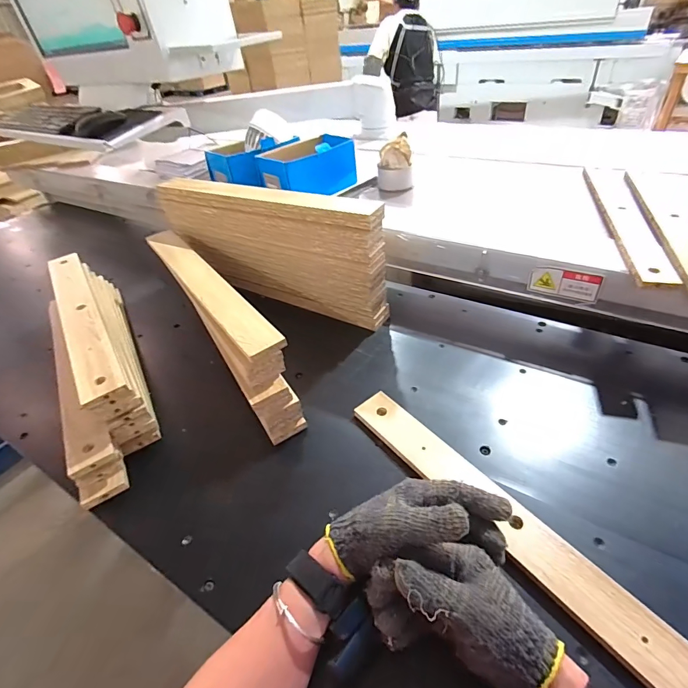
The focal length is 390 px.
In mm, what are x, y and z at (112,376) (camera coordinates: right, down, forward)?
(-287, 40, 504)

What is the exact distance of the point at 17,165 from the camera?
59.65 inches

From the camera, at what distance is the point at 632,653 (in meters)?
0.31

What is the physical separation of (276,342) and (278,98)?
1097 millimetres

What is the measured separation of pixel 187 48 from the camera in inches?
38.03

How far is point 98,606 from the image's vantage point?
4.173ft

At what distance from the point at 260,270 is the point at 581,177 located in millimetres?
727

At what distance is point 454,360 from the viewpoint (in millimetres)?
607

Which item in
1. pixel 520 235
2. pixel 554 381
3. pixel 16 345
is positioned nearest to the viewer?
pixel 554 381

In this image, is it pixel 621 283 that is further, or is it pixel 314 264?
pixel 314 264

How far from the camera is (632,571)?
363 mm

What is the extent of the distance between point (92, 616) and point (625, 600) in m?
1.52

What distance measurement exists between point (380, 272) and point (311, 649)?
49.4 cm

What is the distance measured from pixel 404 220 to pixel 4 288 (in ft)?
3.56

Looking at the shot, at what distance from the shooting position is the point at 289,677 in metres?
0.31

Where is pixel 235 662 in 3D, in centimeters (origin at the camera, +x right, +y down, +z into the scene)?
(-8.4, 25.2, 31.0)

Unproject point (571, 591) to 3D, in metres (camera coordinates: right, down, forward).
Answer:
(0.212, 0.229, 0.343)

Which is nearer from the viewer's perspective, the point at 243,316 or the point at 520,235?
the point at 243,316

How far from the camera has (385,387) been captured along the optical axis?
1.856 feet

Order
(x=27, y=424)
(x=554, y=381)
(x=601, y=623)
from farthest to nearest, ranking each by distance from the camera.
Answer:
(x=27, y=424) → (x=554, y=381) → (x=601, y=623)

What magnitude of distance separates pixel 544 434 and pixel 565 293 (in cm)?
24.0

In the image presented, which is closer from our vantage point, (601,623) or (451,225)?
(601,623)

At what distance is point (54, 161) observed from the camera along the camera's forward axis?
139.6 cm
